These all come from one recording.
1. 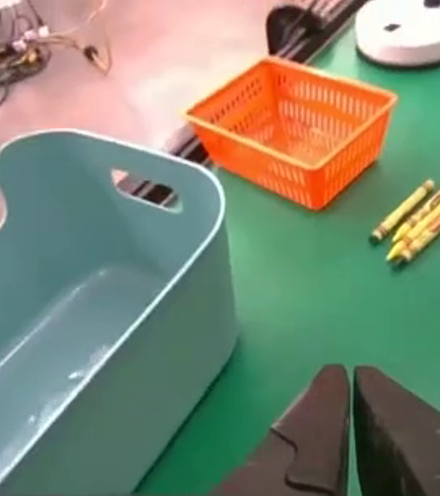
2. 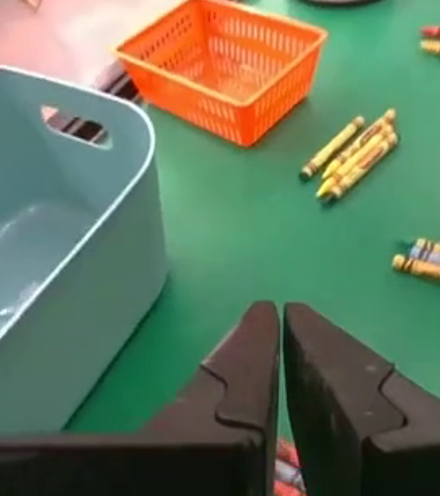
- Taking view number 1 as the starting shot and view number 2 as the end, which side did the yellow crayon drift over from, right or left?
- Right
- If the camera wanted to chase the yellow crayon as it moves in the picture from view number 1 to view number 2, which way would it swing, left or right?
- Left
